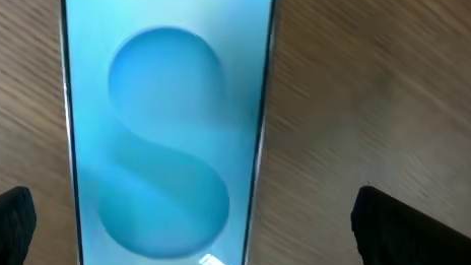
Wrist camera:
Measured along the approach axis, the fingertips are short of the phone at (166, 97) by 1.2 inches.
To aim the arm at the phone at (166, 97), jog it 0.4 inches to the left and 0.7 inches up.
